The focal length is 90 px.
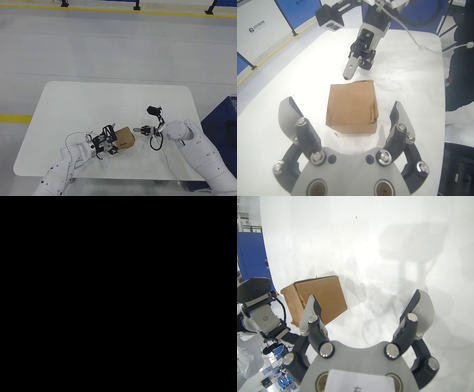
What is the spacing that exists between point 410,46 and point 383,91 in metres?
0.233

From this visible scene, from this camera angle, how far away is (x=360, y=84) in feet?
0.531

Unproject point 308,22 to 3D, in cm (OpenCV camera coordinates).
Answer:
(-141.0, -244.9, 272.1)

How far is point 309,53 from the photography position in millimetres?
427

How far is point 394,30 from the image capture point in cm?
39.2

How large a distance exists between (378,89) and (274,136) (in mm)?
315

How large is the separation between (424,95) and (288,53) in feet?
8.879

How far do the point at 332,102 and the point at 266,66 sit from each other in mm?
2817

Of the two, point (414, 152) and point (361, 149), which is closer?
point (414, 152)

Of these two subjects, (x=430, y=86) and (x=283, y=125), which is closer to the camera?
(x=283, y=125)

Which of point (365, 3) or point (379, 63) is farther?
point (379, 63)

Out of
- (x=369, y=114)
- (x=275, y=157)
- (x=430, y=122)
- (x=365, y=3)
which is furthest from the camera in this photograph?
(x=275, y=157)

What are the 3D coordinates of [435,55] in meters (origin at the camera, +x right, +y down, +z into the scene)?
(0.275, -0.138, 0.272)

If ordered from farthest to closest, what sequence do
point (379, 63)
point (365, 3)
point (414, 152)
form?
point (379, 63)
point (365, 3)
point (414, 152)

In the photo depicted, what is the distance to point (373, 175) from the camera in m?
0.050

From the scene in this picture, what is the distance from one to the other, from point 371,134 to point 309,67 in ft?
1.152

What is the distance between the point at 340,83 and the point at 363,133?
168mm

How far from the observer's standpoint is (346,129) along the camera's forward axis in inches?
6.10

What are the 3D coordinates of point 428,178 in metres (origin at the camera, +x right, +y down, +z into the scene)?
(0.131, 0.136, 0.134)

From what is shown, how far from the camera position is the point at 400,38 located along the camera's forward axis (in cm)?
35.4

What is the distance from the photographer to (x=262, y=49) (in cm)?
209.4

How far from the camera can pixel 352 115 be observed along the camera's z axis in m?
0.136

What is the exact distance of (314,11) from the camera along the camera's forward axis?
8.823 ft
